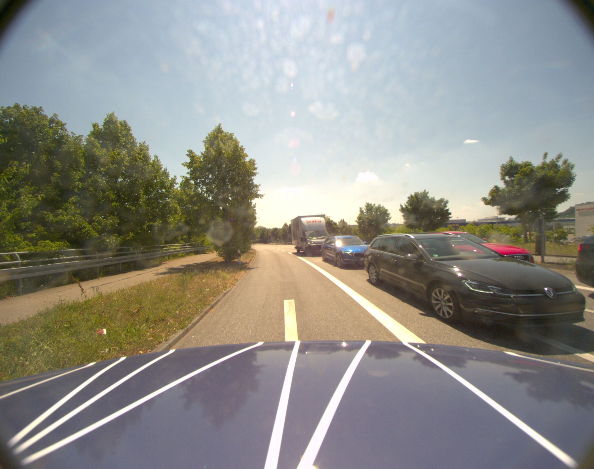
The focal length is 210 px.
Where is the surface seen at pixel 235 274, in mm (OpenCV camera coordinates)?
(-2646, 1603, 8779)

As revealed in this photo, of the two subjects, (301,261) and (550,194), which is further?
(550,194)

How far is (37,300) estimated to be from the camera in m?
5.73

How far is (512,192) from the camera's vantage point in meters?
18.9

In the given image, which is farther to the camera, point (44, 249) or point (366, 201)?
point (366, 201)

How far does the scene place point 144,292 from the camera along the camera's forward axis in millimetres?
5568

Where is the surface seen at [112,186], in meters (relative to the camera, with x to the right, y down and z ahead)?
(-11.30, -3.08, 12.68)

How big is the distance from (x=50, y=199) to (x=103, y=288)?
3952 mm

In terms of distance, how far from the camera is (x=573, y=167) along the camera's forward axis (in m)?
17.7

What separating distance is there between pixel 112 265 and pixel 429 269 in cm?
1206

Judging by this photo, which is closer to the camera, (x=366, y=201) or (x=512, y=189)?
(x=512, y=189)

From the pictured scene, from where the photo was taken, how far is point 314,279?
7844 mm

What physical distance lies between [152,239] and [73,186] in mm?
4544

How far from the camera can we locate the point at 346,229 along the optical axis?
67391 mm

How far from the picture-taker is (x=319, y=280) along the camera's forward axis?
7709 millimetres

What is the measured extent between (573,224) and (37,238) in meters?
129

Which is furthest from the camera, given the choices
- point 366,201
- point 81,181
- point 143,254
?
point 366,201

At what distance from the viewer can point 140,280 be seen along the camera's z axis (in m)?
8.42

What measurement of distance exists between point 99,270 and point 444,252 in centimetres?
1227

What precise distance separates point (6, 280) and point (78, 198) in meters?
4.78

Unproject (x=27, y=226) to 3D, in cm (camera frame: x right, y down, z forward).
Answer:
(-904, -35, 697)

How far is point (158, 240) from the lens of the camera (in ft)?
41.6

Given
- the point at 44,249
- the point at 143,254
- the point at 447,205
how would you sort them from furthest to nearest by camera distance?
the point at 447,205 → the point at 143,254 → the point at 44,249
